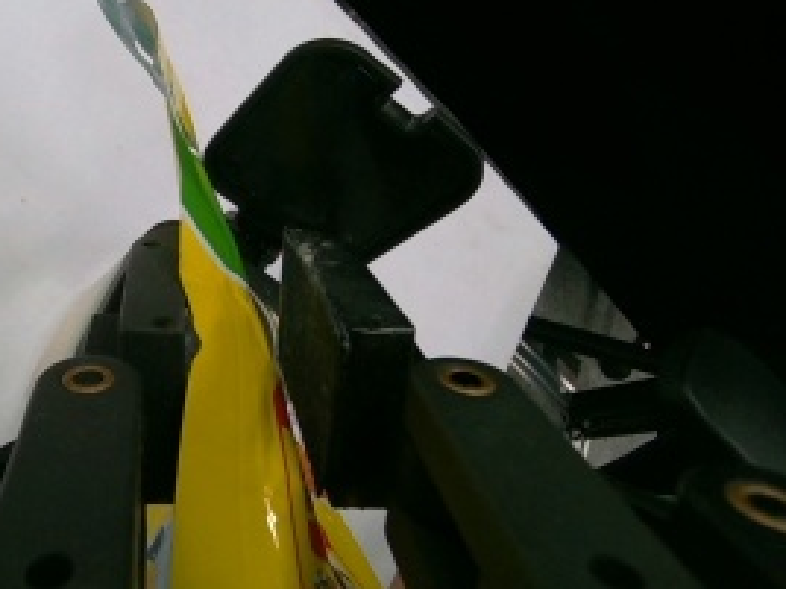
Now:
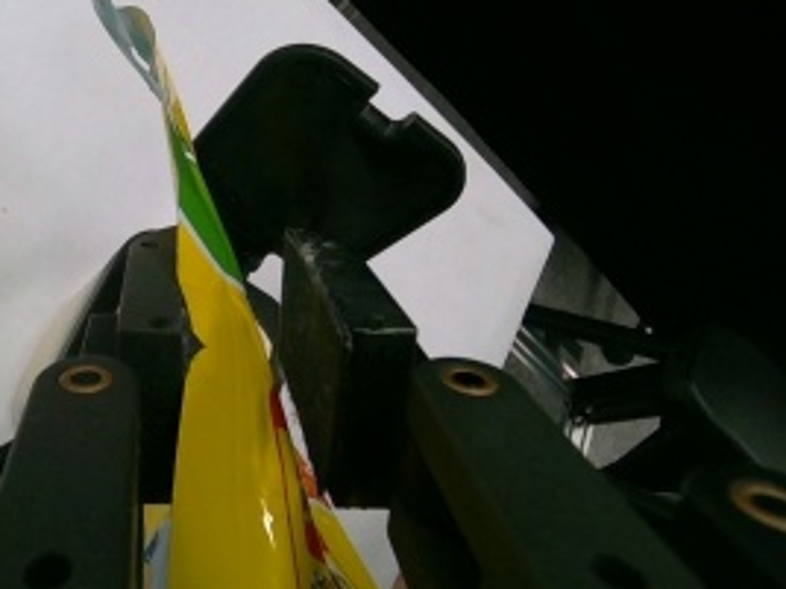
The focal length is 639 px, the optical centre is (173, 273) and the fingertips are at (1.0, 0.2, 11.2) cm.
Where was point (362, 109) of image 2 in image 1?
[384, 104]
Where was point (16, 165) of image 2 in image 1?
[33, 157]
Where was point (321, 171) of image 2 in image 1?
[340, 165]
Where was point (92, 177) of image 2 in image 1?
[108, 170]
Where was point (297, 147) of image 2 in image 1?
[318, 141]
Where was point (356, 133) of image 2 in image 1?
[370, 129]
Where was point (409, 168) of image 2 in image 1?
[425, 164]
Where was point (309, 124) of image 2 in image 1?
[331, 118]
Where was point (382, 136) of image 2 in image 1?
[403, 130]
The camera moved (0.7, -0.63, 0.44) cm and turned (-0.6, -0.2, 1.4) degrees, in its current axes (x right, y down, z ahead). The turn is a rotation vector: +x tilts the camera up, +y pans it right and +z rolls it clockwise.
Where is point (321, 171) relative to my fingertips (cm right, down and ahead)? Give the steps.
Same point in image 1: (340, 165)
Lens distortion: small
Corrected for the turn = (340, 165) rotated by (0.6, 0.2, -1.4) degrees = (340, 154)
Parallax in x = 340 − 321 = 19 px
Pixels from centre = 340 − 173 = 167 px
Depth = (focal length × move right − pixels from centre × move ahead) ÷ parallax = (639 × 0.7 − 167 × 0.44) ÷ 19 = (447.3 − 73.48) ÷ 19 = 373.82 ÷ 19 = 19.7 cm
Right of the camera = (x − centre x) × depth ÷ focal length = (321 − 173) × 19.7 ÷ 639 = 4.6 cm
Down from the camera = (y − centre y) × depth ÷ focal length = (171 − 273) × 19.7 ÷ 639 = -3.1 cm
Offset = (right, down, depth) − fingertips = (4.6, -3.1, 19.7) − (1.0, 0.2, 11.2) = (3.6, -3.3, 8.5) cm
Between the fingers? no
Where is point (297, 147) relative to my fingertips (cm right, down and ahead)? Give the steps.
Same point in image 1: (318, 141)
Lens distortion: small
Corrected for the turn = (318, 141) rotated by (0.6, 0.2, -1.4) degrees = (317, 130)
Parallax in x = 317 − 297 = 20 px
Pixels from centre = 317 − 173 = 144 px
Depth = (focal length × move right − pixels from centre × move ahead) ÷ parallax = (639 × 0.7 − 144 × 0.44) ÷ 20 = (447.3 − 63.36) ÷ 20 = 383.94 ÷ 20 = 19.2 cm
Right of the camera = (x − centre x) × depth ÷ focal length = (297 − 173) × 19.2 ÷ 639 = 3.7 cm
Down from the camera = (y − centre y) × depth ÷ focal length = (147 − 273) × 19.2 ÷ 639 = -3.8 cm
Offset = (right, down, depth) − fingertips = (3.7, -3.8, 19.2) − (1.0, 0.2, 11.2) = (2.7, -4.0, 8.0) cm
Between the fingers? no
